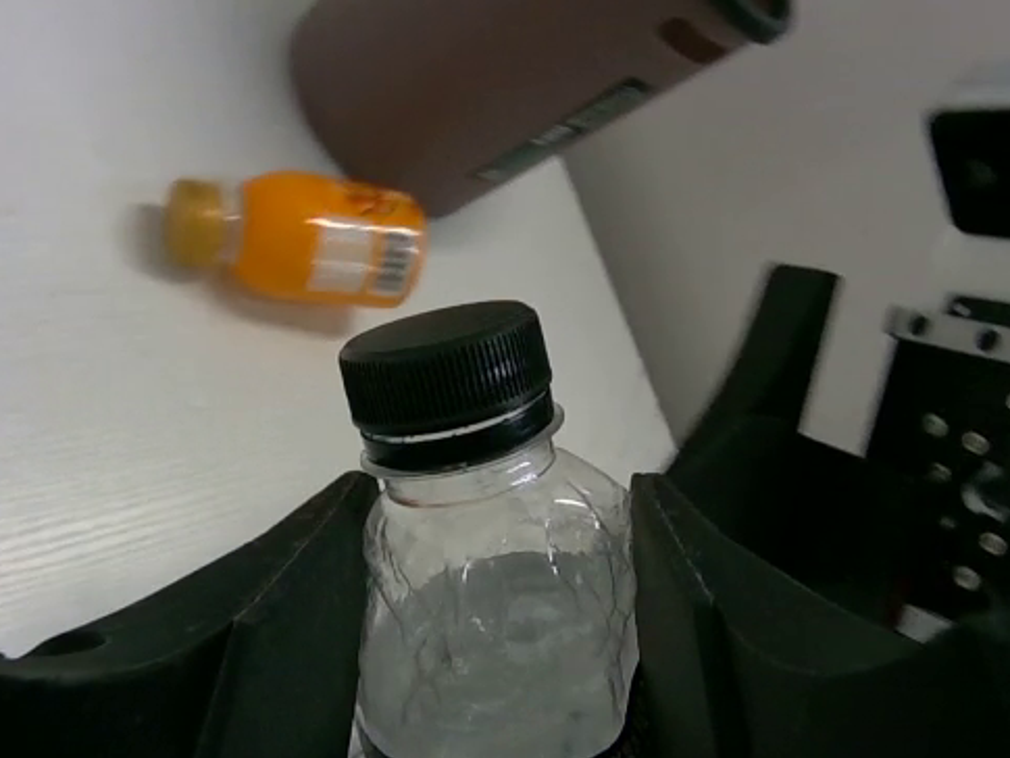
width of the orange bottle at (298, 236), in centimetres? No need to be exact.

My estimate is 6 centimetres.

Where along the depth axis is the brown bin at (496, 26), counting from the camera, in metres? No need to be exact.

0.40 metres.

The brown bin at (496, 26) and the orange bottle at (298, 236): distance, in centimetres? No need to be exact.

They're about 14 centimetres apart.

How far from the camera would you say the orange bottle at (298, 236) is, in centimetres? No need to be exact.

It's 39 centimetres away.

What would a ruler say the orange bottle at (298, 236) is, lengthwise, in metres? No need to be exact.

It's about 0.13 metres long.

